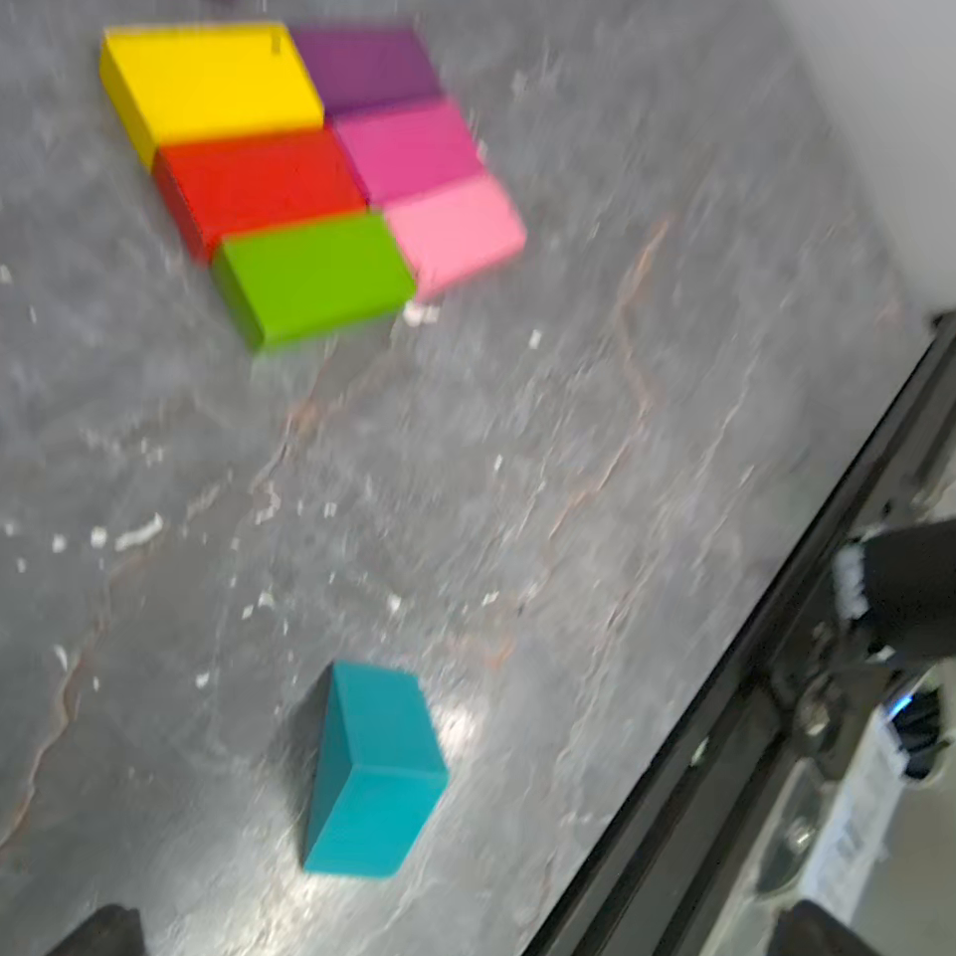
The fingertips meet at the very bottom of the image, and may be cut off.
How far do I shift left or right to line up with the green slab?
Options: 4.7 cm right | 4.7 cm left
4.7 cm left
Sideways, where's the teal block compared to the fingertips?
1.8 cm left
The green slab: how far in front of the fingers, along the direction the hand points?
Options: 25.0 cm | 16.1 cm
16.1 cm
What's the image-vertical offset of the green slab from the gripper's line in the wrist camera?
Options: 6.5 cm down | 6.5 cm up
6.5 cm up
